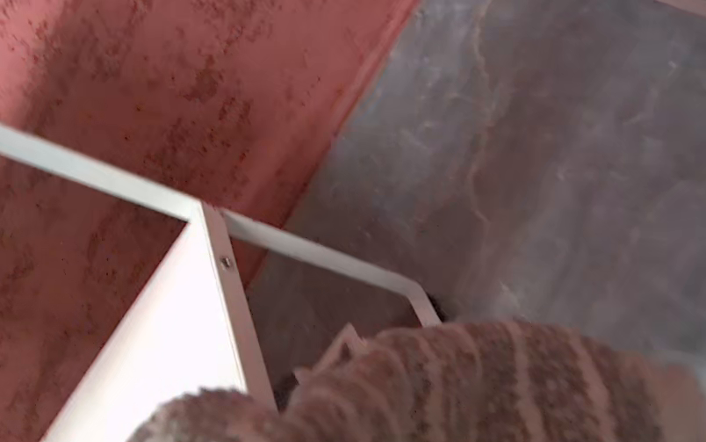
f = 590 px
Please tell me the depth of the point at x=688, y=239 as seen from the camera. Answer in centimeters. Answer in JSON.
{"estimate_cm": 28.9}
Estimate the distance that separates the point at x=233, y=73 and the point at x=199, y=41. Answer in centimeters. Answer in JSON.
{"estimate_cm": 3.5}
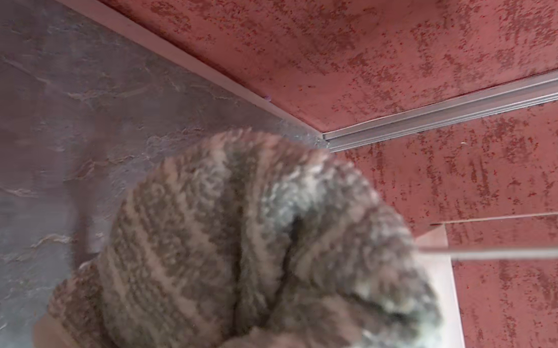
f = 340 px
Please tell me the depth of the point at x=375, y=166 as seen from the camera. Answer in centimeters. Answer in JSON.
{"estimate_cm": 70.4}
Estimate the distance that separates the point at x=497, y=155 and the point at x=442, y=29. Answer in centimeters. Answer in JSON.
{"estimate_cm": 28.9}
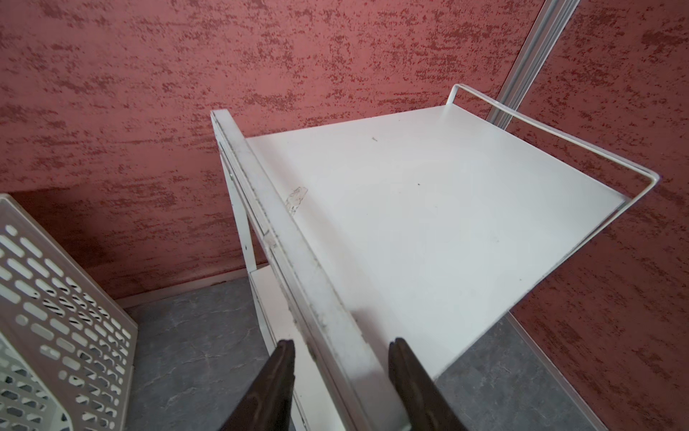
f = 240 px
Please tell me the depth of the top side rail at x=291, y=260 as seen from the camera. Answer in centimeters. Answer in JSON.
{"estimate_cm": 9.3}
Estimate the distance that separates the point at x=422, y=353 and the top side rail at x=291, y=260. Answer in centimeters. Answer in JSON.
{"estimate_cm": 6.7}
